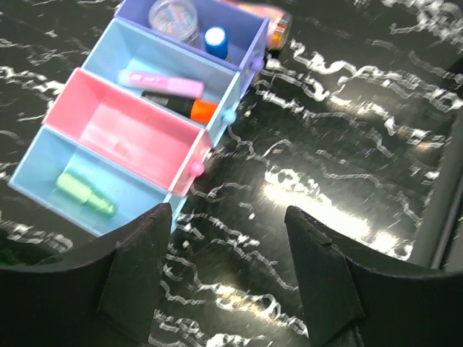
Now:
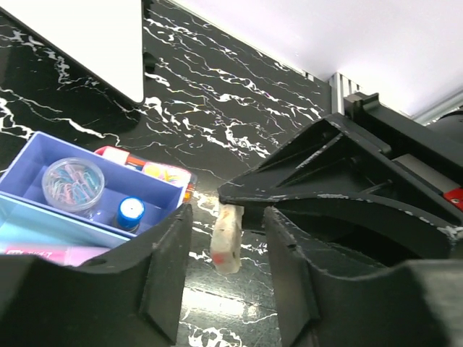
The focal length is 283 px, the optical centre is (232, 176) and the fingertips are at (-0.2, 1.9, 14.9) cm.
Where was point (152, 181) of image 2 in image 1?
[239, 14]
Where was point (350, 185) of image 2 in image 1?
out of view
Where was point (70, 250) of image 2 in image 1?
[172, 79]
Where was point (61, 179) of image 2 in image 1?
[166, 18]
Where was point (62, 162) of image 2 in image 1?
[164, 1]
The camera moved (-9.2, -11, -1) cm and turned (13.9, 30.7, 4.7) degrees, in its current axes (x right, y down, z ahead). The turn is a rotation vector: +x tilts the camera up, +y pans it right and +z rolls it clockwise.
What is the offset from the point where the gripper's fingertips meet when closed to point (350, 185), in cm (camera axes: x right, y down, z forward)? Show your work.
Match in image 1: out of view, so can't triangulate
Depth by eye ≈ 14.3 cm
Right of the camera = (x − centre x) × depth ÷ focal length = (350 − 232) × 14.3 ÷ 283 = 6.0 cm
Down from the camera = (y − centre y) × depth ÷ focal length = (185 − 176) × 14.3 ÷ 283 = 0.5 cm
Offset = (right, down, depth) − fingertips = (6.0, 0.5, 14.3) − (-0.2, 1.9, 14.9) = (6.2, -1.4, -0.6) cm
Between the fingers? no
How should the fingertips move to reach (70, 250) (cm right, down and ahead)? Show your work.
Match in image 1: (172, 79)
Lens distortion: small
Without the rotation = (172, 79) rotated by (-13.9, -30.7, -4.7) degrees = (-26, 148)
Shift in y = 148 − 250 = -102 px
Pixels from centre = 148 − 176 = -28 px
Depth = (focal length × move down − pixels from centre × move ahead) ÷ shift = (283 × (-11) − (-28) × (-1)) ÷ (-102) = (-3113 − 28) ÷ (-102) = -3141 ÷ (-102) = 30.8 cm
Right of the camera ≈ -17.8 cm
Down from the camera ≈ 8.2 cm
Offset = (right, down, depth) − fingertips = (-17.8, 8.2, 30.8) − (-0.2, 1.9, 14.9) = (-17.6, 6.3, 15.9) cm
Between the fingers? no
